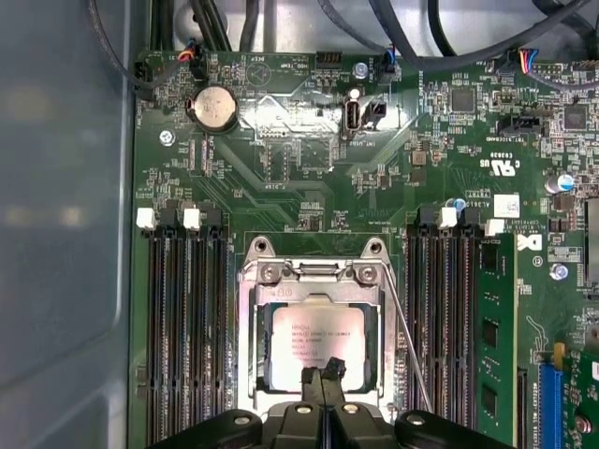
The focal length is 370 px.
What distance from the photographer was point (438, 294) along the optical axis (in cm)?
18.0

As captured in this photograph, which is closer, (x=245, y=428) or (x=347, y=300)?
(x=245, y=428)

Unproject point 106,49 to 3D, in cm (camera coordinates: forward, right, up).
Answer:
(14.8, -7.8, 7.3)

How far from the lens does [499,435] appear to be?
15.9 cm

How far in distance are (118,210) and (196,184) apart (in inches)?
1.48

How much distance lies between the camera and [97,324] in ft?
0.51

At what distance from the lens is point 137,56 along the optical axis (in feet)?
0.60

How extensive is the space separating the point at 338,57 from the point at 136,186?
0.12 m

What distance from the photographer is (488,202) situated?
0.19m

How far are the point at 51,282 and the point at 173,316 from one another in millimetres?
63

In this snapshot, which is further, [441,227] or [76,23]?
[441,227]

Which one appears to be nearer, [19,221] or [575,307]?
[19,221]

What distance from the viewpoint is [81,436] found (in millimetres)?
147

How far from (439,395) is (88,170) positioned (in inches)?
7.42

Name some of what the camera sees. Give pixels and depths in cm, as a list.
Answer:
- green memory stick (492, 337): 16.4 cm
- cpu (316, 342): 17.4 cm
- thin lever (410, 346): 18.1 cm
- coin battery (212, 108): 17.7 cm

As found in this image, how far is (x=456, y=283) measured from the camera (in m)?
0.18

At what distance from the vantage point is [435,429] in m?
0.10

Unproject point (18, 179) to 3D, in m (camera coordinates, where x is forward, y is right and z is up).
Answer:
(0.109, -0.083, 0.015)
